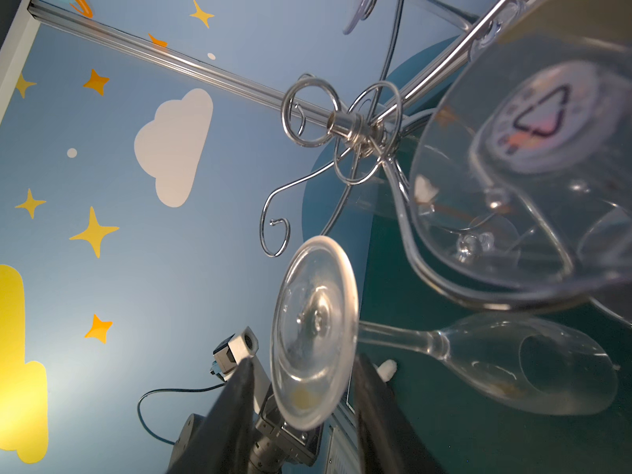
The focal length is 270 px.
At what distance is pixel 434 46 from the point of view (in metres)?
0.512

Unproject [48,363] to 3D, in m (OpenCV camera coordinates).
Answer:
(-0.590, 0.262, 0.565)

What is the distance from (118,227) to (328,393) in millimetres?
714

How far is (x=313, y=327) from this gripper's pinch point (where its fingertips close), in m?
0.025

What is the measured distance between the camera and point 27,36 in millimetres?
552

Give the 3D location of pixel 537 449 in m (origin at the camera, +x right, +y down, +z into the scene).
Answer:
(0.248, 0.224, 0.337)

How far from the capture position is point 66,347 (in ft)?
1.892

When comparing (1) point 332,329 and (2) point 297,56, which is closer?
(1) point 332,329

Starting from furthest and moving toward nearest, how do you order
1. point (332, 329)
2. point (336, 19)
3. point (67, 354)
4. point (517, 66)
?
point (67, 354) → point (336, 19) → point (332, 329) → point (517, 66)

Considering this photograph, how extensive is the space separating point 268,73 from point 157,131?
32.4cm

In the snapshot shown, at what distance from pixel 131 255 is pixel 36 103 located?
0.403 metres

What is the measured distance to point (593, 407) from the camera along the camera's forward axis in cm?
30.0

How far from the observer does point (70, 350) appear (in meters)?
0.579

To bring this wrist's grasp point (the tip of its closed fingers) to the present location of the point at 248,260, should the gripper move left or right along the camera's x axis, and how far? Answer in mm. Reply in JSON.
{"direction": "left", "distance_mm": 179}

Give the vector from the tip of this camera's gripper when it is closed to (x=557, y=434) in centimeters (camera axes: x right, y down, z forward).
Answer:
(26.7, 15.6, 22.5)

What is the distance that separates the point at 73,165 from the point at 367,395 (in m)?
0.809

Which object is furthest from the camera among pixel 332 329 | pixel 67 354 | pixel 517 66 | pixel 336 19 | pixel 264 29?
pixel 67 354

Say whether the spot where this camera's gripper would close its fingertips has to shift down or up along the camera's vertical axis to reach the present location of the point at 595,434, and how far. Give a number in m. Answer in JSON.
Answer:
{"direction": "down", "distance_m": 0.138}

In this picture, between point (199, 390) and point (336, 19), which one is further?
point (199, 390)

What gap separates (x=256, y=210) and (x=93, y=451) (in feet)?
2.055

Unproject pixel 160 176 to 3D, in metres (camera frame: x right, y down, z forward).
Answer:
(-0.403, -0.146, 0.650)

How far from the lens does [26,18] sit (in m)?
0.541

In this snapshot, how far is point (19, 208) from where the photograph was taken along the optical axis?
1.806 feet

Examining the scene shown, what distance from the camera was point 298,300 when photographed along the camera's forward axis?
5.22 inches

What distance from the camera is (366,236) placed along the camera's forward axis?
2.596 feet

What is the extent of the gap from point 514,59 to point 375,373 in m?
0.088

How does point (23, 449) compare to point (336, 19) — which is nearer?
point (336, 19)
